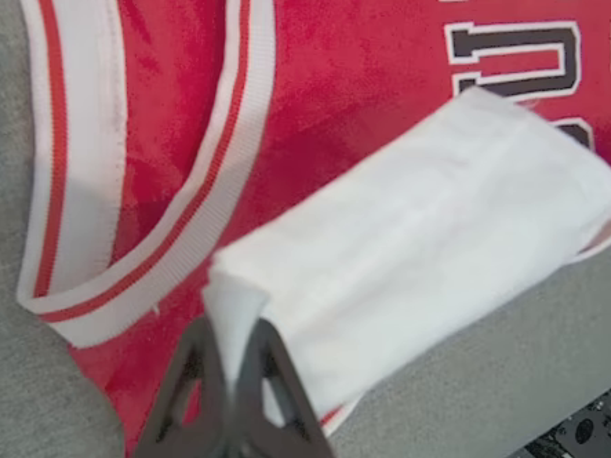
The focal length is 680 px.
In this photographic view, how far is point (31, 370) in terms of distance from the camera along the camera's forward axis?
0.587 feet

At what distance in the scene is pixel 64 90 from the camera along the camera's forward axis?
0.161 meters

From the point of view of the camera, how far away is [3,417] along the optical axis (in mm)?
177

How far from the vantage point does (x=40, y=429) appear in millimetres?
184

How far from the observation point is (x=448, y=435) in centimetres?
26.9

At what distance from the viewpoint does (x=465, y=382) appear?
0.881ft

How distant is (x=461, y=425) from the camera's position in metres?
0.272
